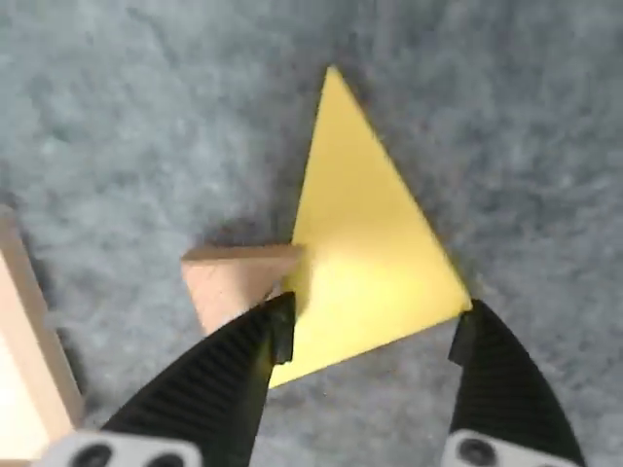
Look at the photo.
<question>Find the distance between the yellow triangle @ column 369, row 253 and the camera. No need to be exact.</question>
<answer>The camera is 105 mm from the yellow triangle @ column 369, row 253.</answer>
<question>In this picture, how far from the camera is the spot at pixel column 53, row 310? No need to be exact.</question>
<answer>About 128 mm from the camera.</answer>
<question>Can you tell if the spot at pixel column 183, row 447 is closer to the camera than the spot at pixel column 515, row 130? Return a boolean.</question>
<answer>true</answer>
<question>What distance separates the spot at pixel column 185, row 128 from the camera? No need to be exact.</question>
<answer>The spot at pixel column 185, row 128 sits about 100 mm away.</answer>
<question>what depth is the spot at pixel column 407, row 270 at
No need to be exact.</question>
<answer>106 mm.</answer>
<question>What is the Euclidean distance between the yellow triangle @ column 369, row 253 and the spot at pixel column 53, row 310? No need to be exact.</question>
<answer>Around 94 mm.</answer>
<question>How far do you reckon the spot at pixel column 515, row 130 is from the spot at pixel column 407, row 270? No need to be exact.</question>
<answer>roughly 40 mm</answer>
